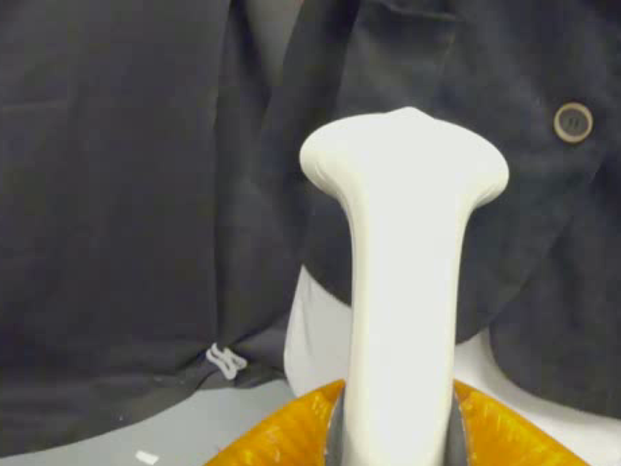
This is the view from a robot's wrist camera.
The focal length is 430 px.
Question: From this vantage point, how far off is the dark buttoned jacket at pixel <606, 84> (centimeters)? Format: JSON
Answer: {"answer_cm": 18.6}

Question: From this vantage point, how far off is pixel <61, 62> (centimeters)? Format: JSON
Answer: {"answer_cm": 61.3}

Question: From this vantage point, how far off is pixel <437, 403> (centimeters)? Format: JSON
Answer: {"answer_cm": 10.9}

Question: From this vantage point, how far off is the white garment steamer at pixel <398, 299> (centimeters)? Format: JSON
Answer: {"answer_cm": 12.6}

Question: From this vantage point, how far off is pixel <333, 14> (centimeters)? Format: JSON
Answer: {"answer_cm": 31.2}

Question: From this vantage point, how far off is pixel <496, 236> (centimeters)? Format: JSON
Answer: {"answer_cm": 24.3}

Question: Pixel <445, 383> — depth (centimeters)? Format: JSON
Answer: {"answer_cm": 11.5}

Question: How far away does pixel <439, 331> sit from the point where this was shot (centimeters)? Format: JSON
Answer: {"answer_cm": 12.2}

